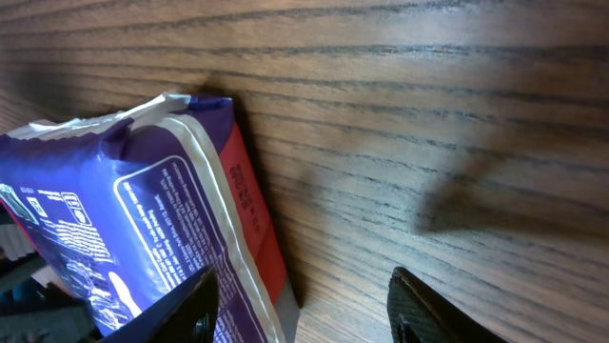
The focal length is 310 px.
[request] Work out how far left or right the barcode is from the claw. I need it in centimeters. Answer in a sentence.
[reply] Measured sideways from the fingers, the position of the barcode is 13.3 centimeters to the left.
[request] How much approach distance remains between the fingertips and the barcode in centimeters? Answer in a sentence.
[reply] The forward distance from the fingertips along the gripper's pointing direction to the barcode is 4.9 centimeters.
